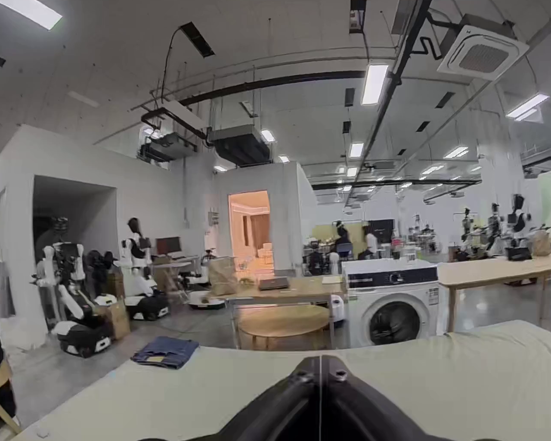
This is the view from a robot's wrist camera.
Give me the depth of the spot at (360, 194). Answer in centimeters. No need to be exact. approx. 794 centimeters
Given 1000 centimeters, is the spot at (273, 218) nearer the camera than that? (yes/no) yes
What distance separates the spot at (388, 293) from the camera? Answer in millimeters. approx. 1269 millimeters
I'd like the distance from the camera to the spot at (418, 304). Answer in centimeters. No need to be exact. approx. 123 centimeters
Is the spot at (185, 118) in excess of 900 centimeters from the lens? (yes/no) no
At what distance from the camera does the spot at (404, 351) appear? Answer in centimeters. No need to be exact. approx. 80 centimeters
